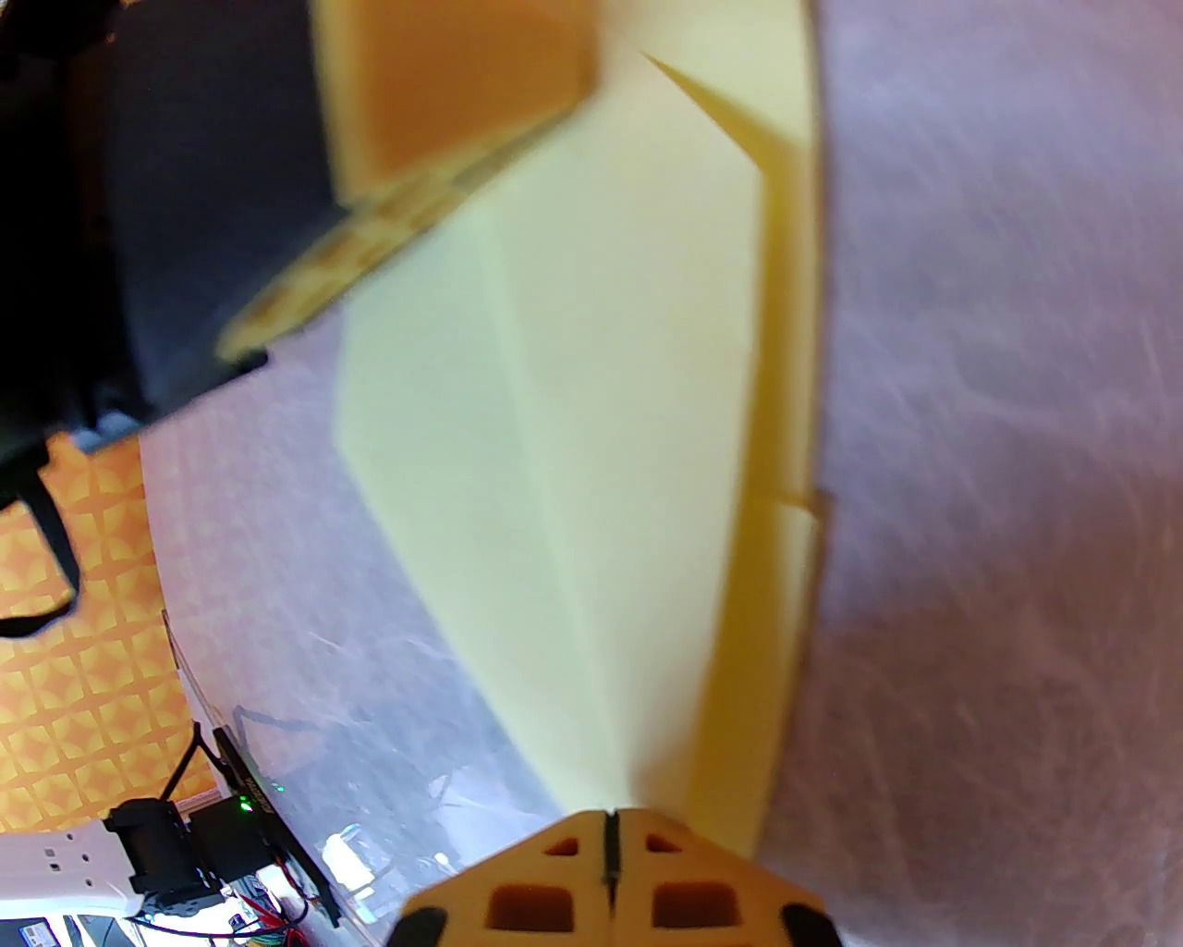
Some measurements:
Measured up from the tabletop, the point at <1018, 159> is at 0.0cm.
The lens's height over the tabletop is 6.7cm.
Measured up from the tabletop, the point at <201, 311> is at 5.1cm.
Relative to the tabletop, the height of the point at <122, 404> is 6.0cm.
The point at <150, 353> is 5.7cm above the tabletop.
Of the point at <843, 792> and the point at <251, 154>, the point at <251, 154> is higher.
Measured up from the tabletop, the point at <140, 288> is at 5.8cm.
